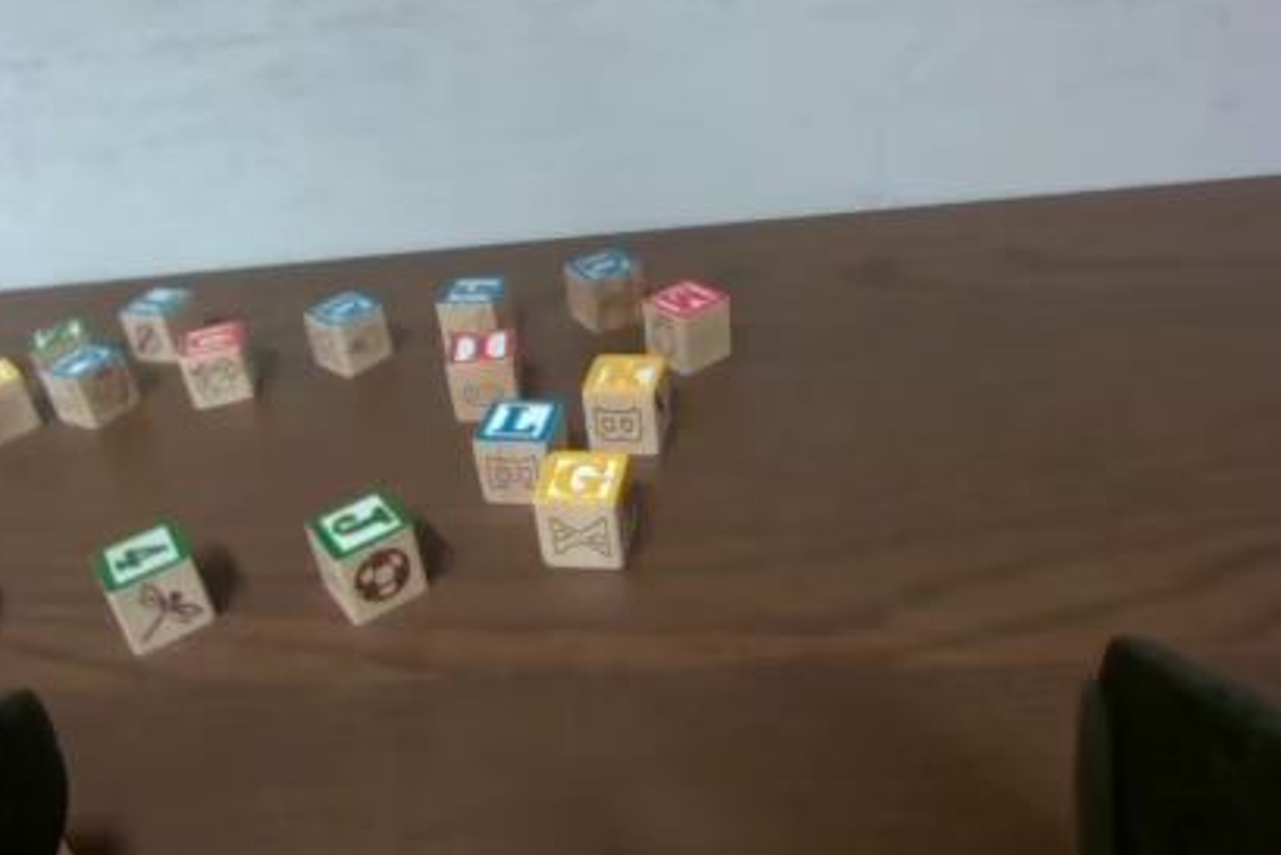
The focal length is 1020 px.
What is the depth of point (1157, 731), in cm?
8.4
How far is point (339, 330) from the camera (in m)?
0.50
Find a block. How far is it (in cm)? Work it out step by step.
Location: (361, 533)
Endpoints: (344, 505), (394, 606)
Size in the image = sqrt((394 - 344)^2 + (606 - 505)^2) = 113 px
Physical size: about 4.0 cm
Depth = focal length * physical size / size in the image = 1020 * 4.0 / 113 = 36.1 cm
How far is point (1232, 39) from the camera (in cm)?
52.8
